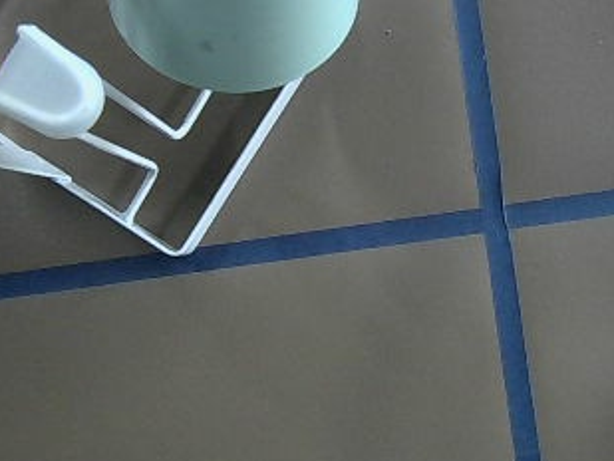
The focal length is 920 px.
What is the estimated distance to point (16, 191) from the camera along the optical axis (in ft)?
1.245

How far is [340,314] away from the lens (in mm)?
363

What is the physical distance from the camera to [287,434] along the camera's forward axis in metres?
0.365

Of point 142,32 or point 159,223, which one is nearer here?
point 142,32

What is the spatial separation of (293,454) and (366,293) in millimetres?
70

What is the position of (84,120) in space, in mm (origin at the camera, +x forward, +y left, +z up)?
(215, 50, 25)

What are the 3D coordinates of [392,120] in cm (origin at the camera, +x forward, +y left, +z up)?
(36.2, -3.4, 4.3)

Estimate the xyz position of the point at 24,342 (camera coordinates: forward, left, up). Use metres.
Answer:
(0.378, 0.111, -0.045)

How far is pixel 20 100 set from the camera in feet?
0.713

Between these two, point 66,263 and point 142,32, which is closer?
point 142,32

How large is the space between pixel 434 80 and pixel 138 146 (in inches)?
4.69

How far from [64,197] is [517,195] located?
0.586ft

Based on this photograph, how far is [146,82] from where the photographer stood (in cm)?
37.3

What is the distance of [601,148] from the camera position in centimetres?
35.2

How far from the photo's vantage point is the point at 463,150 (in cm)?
35.8

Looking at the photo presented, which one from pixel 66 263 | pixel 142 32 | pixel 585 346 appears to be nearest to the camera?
pixel 142 32

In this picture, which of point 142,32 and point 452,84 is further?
point 452,84

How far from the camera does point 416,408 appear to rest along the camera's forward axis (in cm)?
35.9

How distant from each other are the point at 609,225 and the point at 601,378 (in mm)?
60

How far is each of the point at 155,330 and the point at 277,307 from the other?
4.9cm

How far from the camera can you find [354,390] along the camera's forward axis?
0.362m

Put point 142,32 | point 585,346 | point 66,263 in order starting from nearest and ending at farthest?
1. point 142,32
2. point 585,346
3. point 66,263

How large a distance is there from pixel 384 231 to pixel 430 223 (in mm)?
18
